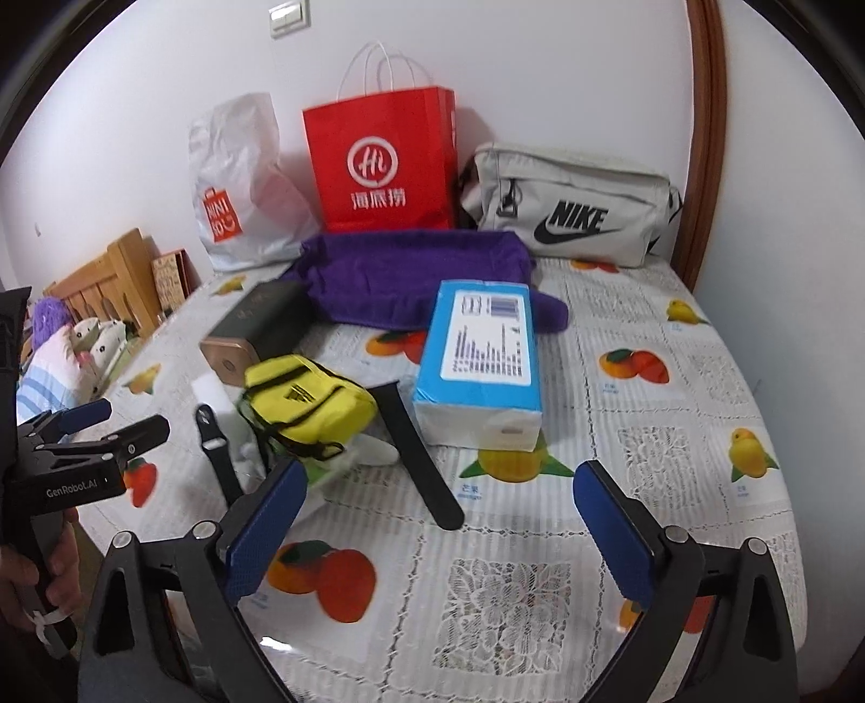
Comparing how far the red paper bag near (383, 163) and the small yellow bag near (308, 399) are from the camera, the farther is the red paper bag.
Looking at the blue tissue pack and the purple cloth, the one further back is the purple cloth.
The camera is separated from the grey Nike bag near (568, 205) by 43 cm.
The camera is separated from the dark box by 29 cm.
